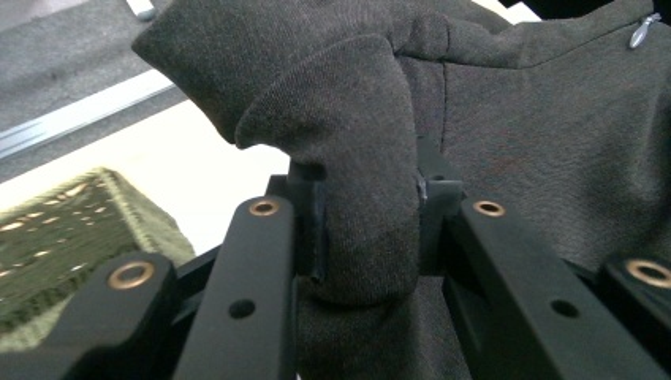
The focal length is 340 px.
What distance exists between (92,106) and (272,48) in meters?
1.252

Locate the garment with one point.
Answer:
(505,119)

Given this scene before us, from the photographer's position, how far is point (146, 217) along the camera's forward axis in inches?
8.92

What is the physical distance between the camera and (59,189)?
7.95 inches

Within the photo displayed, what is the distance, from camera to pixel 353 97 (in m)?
0.086

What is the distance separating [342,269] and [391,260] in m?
0.013

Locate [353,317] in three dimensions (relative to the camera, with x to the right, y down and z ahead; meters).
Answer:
(0.005, 0.033, 0.089)

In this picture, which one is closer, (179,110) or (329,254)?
(329,254)

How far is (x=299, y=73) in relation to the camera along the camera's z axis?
0.267 feet

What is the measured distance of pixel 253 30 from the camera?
8.1 centimetres

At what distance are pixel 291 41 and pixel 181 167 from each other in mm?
301

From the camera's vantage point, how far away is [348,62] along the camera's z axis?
0.277 ft

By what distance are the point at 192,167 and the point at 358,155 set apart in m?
0.301

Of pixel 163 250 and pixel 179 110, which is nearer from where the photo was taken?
pixel 163 250

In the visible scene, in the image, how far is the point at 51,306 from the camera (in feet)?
0.899

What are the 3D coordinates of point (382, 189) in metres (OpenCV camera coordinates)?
(0.012, 0.000, 0.086)

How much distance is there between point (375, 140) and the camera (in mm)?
86
